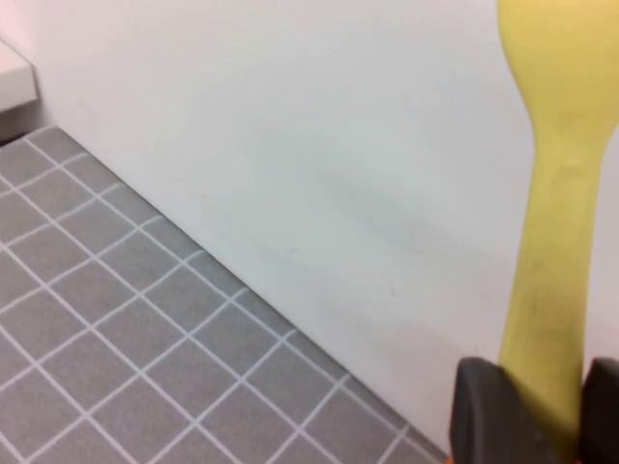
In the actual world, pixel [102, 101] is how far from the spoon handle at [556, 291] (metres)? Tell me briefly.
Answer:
I'd say 0.454 metres.
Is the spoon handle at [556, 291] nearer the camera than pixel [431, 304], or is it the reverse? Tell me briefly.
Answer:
The spoon handle at [556, 291], by the look of it.
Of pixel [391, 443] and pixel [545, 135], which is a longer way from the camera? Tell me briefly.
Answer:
Looks like pixel [391, 443].
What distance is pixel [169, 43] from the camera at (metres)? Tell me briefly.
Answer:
I'd say 0.397 metres.
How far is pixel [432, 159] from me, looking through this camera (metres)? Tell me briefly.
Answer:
Around 0.307 metres.
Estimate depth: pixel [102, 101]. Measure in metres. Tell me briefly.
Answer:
Looks like 0.489 metres.
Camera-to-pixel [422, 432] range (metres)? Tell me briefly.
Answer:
Roughly 0.397 metres from the viewpoint.
